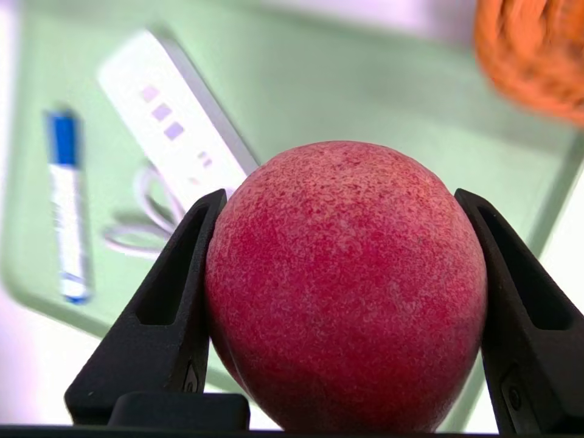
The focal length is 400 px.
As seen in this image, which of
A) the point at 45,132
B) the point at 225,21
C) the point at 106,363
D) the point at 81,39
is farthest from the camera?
the point at 45,132

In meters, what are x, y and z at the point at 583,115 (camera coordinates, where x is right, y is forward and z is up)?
(0.111, 0.147, 0.040)

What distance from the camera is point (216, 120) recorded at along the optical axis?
0.255 meters

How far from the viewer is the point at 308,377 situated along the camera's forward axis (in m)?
0.075

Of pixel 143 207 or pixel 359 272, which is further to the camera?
pixel 143 207

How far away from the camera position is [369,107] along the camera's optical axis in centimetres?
24.9

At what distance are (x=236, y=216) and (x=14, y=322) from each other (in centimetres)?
36.9

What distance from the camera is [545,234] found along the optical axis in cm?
23.2

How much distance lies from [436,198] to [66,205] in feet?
0.972

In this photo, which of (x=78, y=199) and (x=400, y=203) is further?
(x=78, y=199)

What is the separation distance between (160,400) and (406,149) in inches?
8.66

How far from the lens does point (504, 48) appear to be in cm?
15.7

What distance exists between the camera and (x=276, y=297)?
3.02 inches

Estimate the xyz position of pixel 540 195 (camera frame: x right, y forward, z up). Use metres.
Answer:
(0.149, 0.231, 0.014)

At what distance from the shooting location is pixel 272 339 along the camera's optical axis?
3.02 inches

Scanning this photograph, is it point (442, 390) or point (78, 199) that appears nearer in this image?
point (442, 390)

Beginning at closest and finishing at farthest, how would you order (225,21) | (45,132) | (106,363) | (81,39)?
(106,363) < (225,21) < (81,39) < (45,132)

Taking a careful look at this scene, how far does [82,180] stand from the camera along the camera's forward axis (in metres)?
0.312

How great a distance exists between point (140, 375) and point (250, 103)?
226mm

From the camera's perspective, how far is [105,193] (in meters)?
0.308

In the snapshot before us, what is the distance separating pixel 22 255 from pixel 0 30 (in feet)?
0.591

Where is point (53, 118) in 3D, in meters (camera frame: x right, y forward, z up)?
(-0.174, 0.293, 0.073)

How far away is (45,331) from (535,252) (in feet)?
1.277
